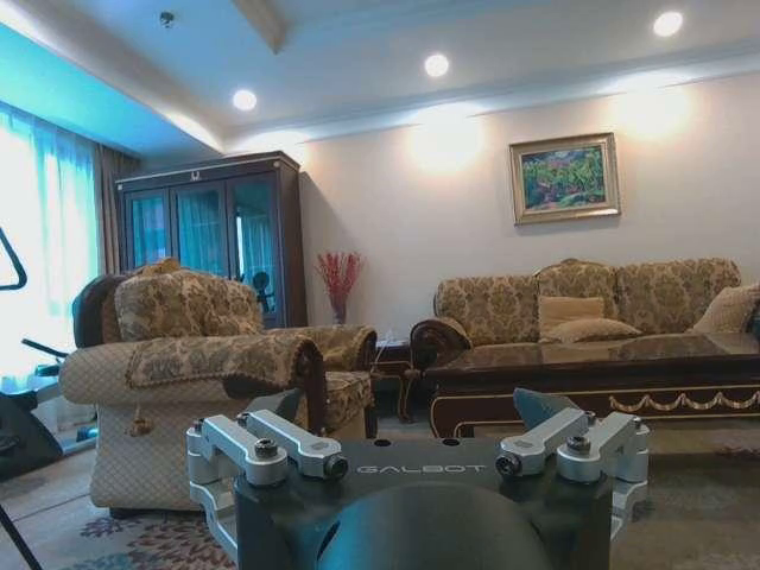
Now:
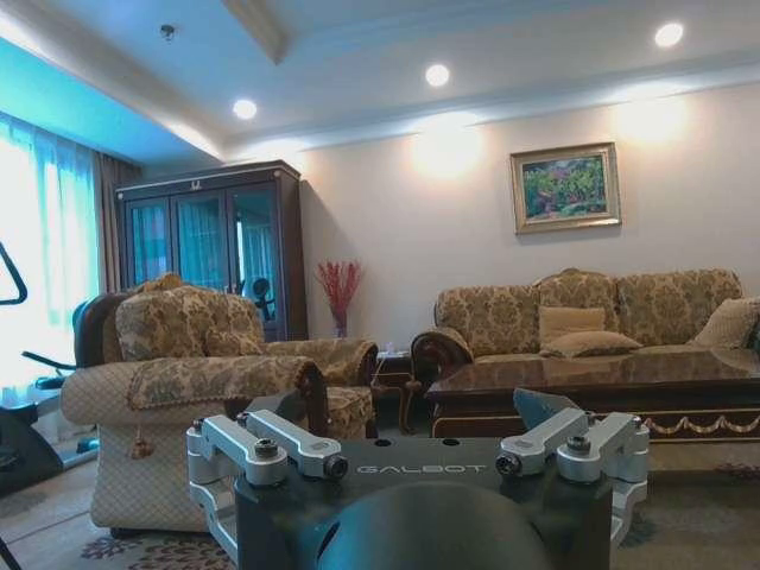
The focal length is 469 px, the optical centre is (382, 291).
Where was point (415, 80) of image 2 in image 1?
[414, 70]
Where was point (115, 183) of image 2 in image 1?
[115, 174]
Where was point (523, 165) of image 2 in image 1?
[522, 156]
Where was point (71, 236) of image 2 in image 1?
[71, 227]
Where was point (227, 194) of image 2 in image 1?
[227, 185]
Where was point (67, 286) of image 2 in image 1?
[66, 277]
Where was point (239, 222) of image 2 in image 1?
[238, 214]
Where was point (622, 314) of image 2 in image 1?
[621, 303]
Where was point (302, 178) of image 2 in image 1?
[301, 170]
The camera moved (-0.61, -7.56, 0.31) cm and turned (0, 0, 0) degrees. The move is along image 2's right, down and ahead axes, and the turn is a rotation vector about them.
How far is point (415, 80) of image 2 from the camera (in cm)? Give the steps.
Same point in image 1: (414, 70)
Lens distortion: small
Without the rotation = (414, 70) rotated by (0, 0, 0) degrees = (414, 70)
Parallax in y = 70 - 80 = -10 px
Pixels from centre = 70 - 291 = -221 px
Depth = (focal length · move down - pixels from centre · move ahead) / parallax = (469 · (-7.56) - (-221) · 0.31) / (-10) = (-3545.64 - (-68.51)) / (-10) = -3477.13 / (-10) = 347.7 cm
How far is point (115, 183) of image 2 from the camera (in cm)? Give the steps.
Same point in image 1: (115, 174)
Lens distortion: small
Without the rotation = (115, 174) rotated by (0, 0, 0) degrees = (115, 174)
Parallax in y = 174 - 183 = -9 px, too small to triangulate
Estimated depth ≈ 414.0 cm
